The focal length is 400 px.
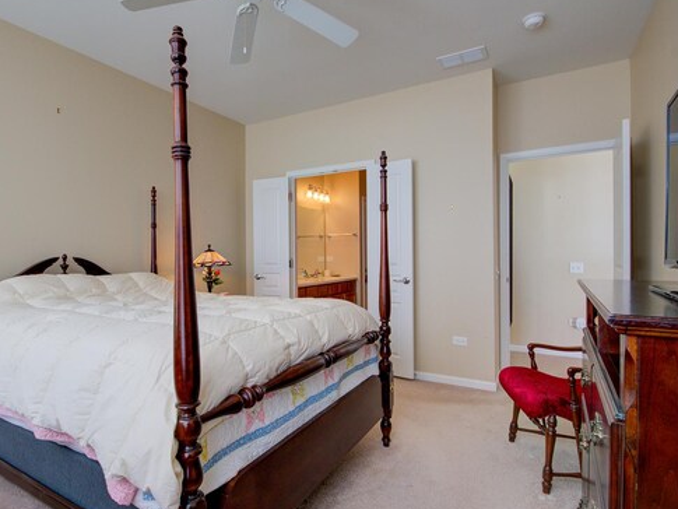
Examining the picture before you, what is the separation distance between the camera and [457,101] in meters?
3.82

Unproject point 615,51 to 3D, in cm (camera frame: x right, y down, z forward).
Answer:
(221, -164, 347)

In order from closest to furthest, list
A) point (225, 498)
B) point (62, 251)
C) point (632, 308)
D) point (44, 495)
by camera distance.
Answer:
point (632, 308) < point (225, 498) < point (44, 495) < point (62, 251)

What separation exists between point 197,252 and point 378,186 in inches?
80.4

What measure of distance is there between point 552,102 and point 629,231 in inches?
63.7

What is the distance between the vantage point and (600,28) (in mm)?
3114

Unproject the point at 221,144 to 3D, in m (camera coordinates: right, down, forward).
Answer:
(-1.38, -1.28, 4.57)

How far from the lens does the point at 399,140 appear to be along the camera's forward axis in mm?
4082

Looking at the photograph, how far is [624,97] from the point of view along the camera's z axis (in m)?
3.67

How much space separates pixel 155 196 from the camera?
364 centimetres

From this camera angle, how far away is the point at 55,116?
2.92 metres

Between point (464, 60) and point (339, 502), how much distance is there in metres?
3.38

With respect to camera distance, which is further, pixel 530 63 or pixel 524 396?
pixel 530 63

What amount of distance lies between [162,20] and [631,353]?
3.15 metres

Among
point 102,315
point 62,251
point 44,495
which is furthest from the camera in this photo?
point 62,251

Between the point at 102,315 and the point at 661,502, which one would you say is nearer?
the point at 661,502

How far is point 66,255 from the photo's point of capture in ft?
9.71

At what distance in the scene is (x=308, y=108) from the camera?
4.46 metres

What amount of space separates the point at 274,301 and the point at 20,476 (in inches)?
56.7

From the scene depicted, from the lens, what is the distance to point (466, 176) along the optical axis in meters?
3.79

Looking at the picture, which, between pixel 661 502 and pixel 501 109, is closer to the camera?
pixel 661 502

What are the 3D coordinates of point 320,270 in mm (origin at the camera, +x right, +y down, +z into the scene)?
(-316, 256, 6434)

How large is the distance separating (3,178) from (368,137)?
3176 mm
